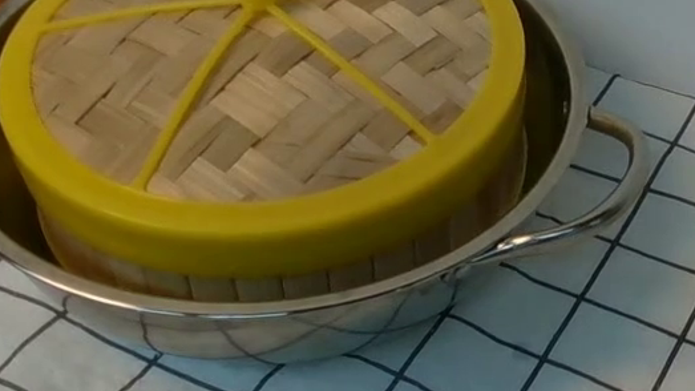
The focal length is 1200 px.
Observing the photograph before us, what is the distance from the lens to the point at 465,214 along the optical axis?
0.48 m

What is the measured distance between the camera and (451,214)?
18.78 inches

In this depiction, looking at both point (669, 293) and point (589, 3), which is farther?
point (589, 3)

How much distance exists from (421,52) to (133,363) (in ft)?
0.59

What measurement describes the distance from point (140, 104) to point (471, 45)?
13.9 centimetres

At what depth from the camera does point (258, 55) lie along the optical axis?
0.50m

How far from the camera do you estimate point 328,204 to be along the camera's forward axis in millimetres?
454

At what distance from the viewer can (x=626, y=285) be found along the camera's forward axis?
532 millimetres

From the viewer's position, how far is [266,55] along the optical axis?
0.50 m

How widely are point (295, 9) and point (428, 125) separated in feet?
0.28

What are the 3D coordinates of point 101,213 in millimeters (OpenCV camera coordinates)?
(-92, 7, 467)

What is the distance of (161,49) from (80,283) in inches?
4.46

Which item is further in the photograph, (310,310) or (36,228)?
(36,228)

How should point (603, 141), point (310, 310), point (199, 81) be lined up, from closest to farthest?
point (310, 310), point (199, 81), point (603, 141)

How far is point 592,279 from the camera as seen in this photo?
537 mm

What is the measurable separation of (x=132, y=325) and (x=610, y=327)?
0.20 metres

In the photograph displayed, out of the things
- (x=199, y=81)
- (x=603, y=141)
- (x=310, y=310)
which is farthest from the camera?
(x=603, y=141)

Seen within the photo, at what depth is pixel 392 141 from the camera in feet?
1.55

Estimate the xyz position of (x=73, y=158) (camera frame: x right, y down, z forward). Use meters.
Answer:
(-0.107, -0.014, 0.490)

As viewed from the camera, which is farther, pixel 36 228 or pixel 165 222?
pixel 36 228

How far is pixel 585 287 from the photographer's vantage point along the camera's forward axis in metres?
0.53

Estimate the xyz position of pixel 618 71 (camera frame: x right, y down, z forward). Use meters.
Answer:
(0.150, -0.069, 0.657)

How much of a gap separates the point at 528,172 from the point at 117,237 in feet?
0.57
